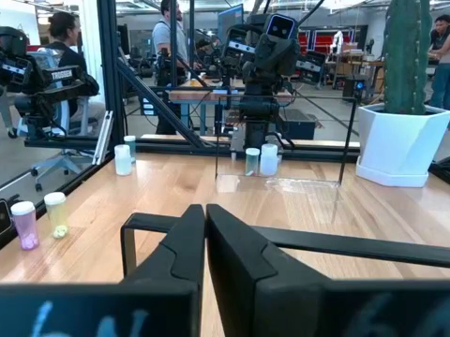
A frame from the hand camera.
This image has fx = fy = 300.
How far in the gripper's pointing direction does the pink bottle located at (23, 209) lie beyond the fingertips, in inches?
9.9 inches
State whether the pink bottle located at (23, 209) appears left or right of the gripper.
Left
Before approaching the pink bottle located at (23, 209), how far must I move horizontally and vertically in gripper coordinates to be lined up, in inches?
Left by 8.5 inches, down by 5.3 inches
